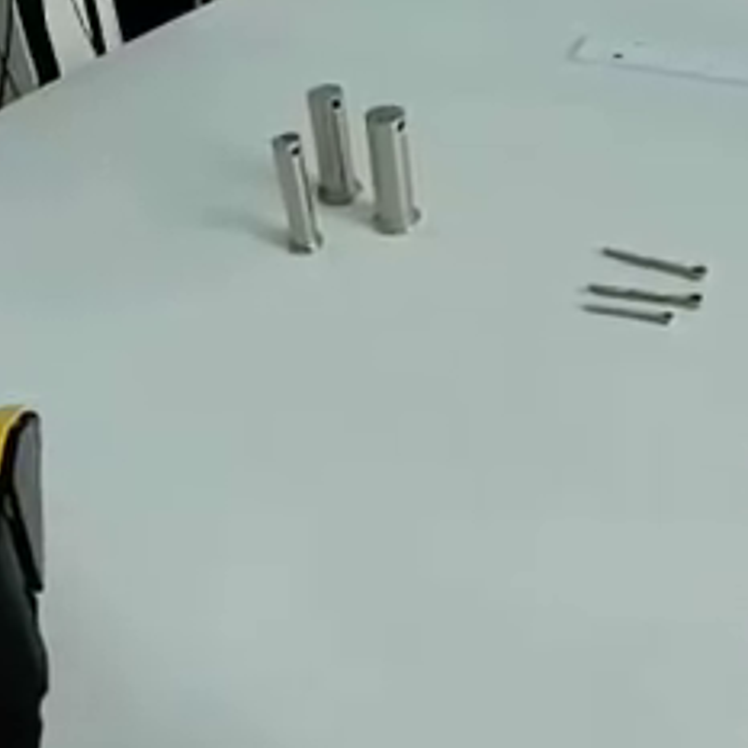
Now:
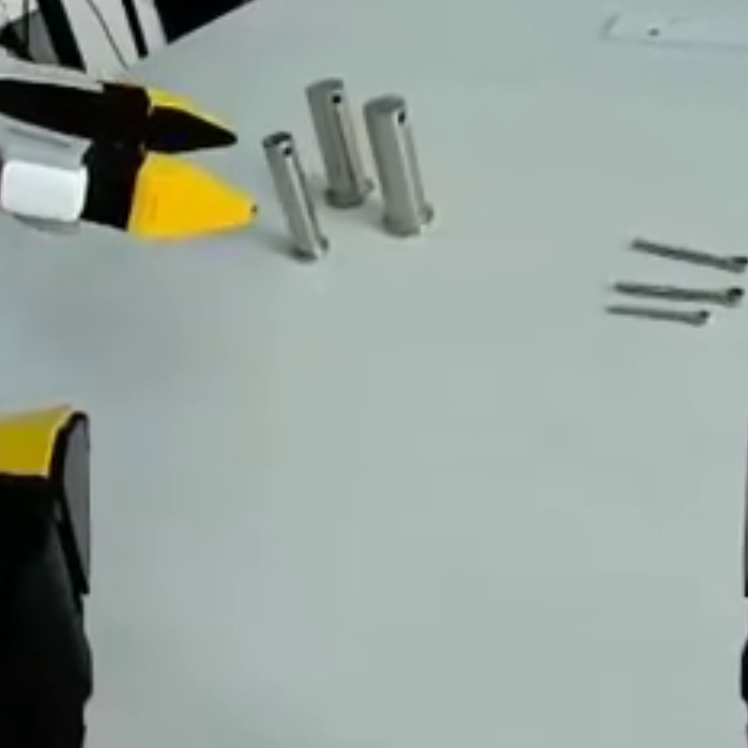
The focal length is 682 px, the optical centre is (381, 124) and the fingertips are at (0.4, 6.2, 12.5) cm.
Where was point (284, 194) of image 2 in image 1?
[287, 190]
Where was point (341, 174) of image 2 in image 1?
[333, 174]
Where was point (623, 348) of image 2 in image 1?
[595, 348]
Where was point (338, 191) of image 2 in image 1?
[329, 189]
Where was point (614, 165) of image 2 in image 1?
[584, 180]
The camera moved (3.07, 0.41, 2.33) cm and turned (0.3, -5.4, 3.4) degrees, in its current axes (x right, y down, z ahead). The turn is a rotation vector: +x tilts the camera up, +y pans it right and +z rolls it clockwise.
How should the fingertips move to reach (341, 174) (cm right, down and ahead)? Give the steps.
Same point in image 1: (333, 174)
Lens distortion: small
With the camera's turn undone = (333, 174) rotated by (-0.3, 5.4, -3.4) degrees = (400, 178)
Parallax in x = 400 - 341 = 59 px
Pixels from centre = 400 - 381 = 19 px
Depth = (focal length * move right - pixels from centre * move ahead) / parallax = (682 * 3.07 - 19 * 2.33) / 59 = (2093.74 - 44.27) / 59 = 2049.47 / 59 = 34.7 cm
Right of the camera = (x - centre x) * depth / focal length = (341 - 381) * 34.7 / 682 = -2.0 cm
Down from the camera = (y - centre y) * depth / focal length = (174 - 124) * 34.7 / 682 = 2.5 cm
From the fingertips = (right, down, depth) - fingertips = (-2.0, 2.5, 34.7) - (0.4, 6.2, 12.5) = (-2.4, -3.7, 22.2) cm
Between the fingers? no
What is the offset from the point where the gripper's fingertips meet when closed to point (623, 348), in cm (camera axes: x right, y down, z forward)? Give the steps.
Same point in image 1: (595, 348)
Lens distortion: significant, but it mostly cancels in the depth
With the camera's turn undone = (595, 348) rotated by (-0.3, 5.4, -3.4) degrees = (682, 345)
Parallax in x = 682 - 623 = 59 px
Pixels from centre = 682 - 381 = 301 px
Depth = (focal length * move right - pixels from centre * move ahead) / parallax = (682 * 3.07 - 301 * 2.33) / 59 = (2093.74 - 701.33) / 59 = 1392.41 / 59 = 23.6 cm
Right of the camera ≈ 9.1 cm
Down from the camera ≈ 8.4 cm
From the fingertips = (right, down, depth) - fingertips = (9.1, 8.4, 23.6) - (0.4, 6.2, 12.5) = (8.7, 2.2, 11.1) cm
Between the fingers? no
